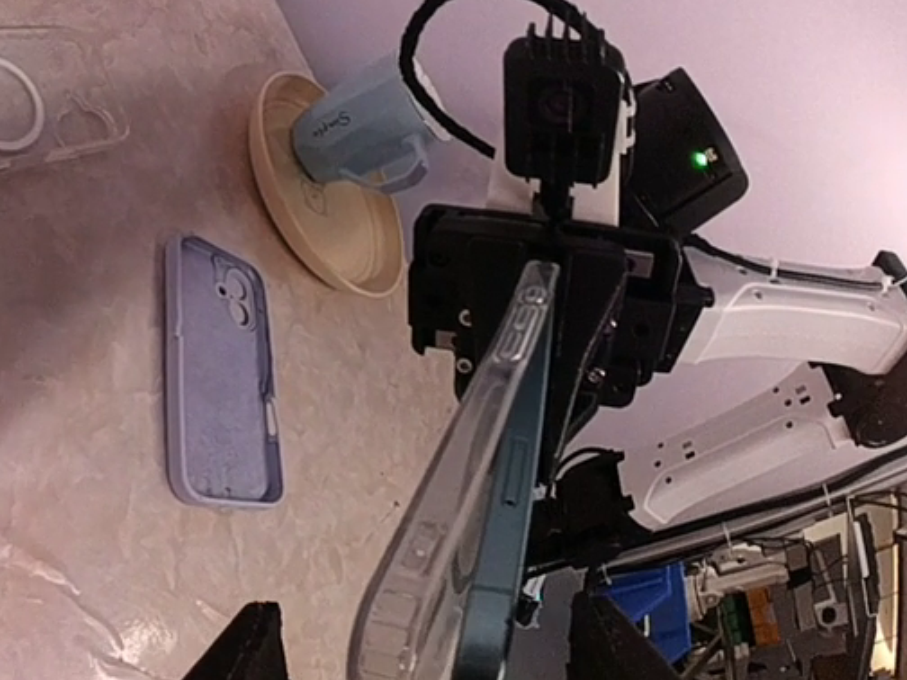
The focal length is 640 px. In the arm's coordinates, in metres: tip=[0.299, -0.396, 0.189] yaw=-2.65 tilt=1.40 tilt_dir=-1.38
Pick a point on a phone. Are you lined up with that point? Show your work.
Phone: pixel (224, 448)
Going straight down, the gripper lands at: (427, 628)
Error right in the picture ≈ 0.096 m (measured parallel to the ground, though from here the point appears left of the landing spot)
Error up in the picture ≈ 0.143 m
Picture right, in the arm's axes = (cos(yaw), sin(yaw)) = (cos(-2.65), sin(-2.65)) = (-0.882, -0.472)
Picture up, in the arm's axes = (-sin(yaw), cos(yaw)) = (0.472, -0.882)
Move = error right × picture right + error up × picture up = 0.096 × (-0.882, -0.472) + 0.143 × (0.472, -0.882) = (-0.017, -0.171) m
Goal = tip + move = (0.299, -0.396) + (-0.017, -0.171) = (0.282, -0.567) m
Distance to move = √((-0.017)² + (-0.171)²) = 0.172 m
Lined up (within 0.02 m)? 0.172 ≥ 0.02, so no
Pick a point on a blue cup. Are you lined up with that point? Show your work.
Blue cup: pixel (368, 134)
Going straight down, the gripper lands at: (427, 628)
Error right in the picture ≈ 0.097 m (measured parallel to the ground, though from here the point appears left of the landing spot)
Error up in the picture ≈ 0.389 m
Picture right, in the arm's axes = (cos(yaw), sin(yaw)) = (cos(-2.65), sin(-2.65)) = (-0.882, -0.472)
Picture up, in the arm's axes = (-sin(yaw), cos(yaw)) = (0.472, -0.882)
Move = error right × picture right + error up × picture up = 0.097 × (-0.882, -0.472) + 0.389 × (0.472, -0.882) = (0.098, -0.389) m
Goal = tip + move = (0.299, -0.396) + (0.098, -0.389) = (0.397, -0.785) m
Distance to move = √(0.098² + (-0.389)²) = 0.401 m
Lined up (within 0.02 m)? 0.401 ≥ 0.02, so no
